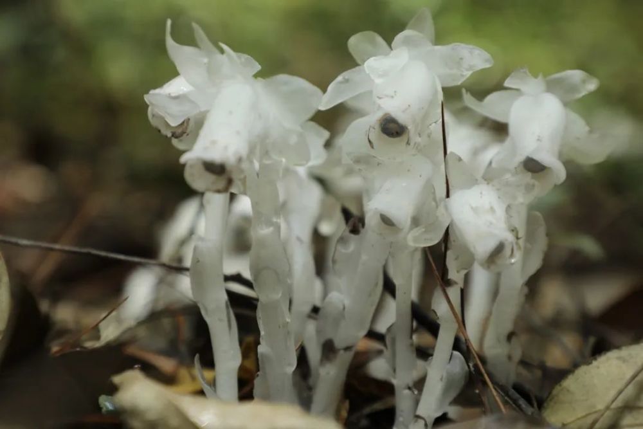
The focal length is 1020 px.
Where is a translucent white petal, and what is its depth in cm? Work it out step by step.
Pixel: (223, 141)
Edges: (202, 191), (246, 84)
Size in pixels = √((246 − 202)² + (191 − 84)²) = 116 px
Real size ≈ 2.9 cm
Distance = focal length × real size ÷ size in pixels = 1020 × 2.9 ÷ 116 = 25.5 cm
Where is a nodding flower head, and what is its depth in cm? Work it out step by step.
Pixel: (233, 115)
Edges: (154, 89), (324, 151)
Size in pixels = √((324 − 154)² + (151 − 89)²) = 181 px
Real size ≈ 4.9 cm
Distance = focal length × real size ÷ size in pixels = 1020 × 4.9 ÷ 181 = 27.6 cm
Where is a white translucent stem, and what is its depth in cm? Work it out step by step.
Pixel: (271, 288)
Edges: (262, 163), (279, 400)
Size in pixels = √((279 − 262)² + (400 − 163)²) = 238 px
Real size ≈ 6.6 cm
Distance = focal length × real size ÷ size in pixels = 1020 × 6.6 ÷ 238 = 28.3 cm
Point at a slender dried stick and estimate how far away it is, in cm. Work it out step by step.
Pixel: (464, 334)
Edges: (424, 247), (504, 413)
Size in pixels = √((504 − 424)² + (413 − 247)²) = 184 px
Real size ≈ 5.1 cm
Distance = focal length × real size ÷ size in pixels = 1020 × 5.1 ÷ 184 = 28.3 cm
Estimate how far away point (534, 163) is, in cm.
28.0
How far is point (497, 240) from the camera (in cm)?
25.4
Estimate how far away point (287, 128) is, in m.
0.29
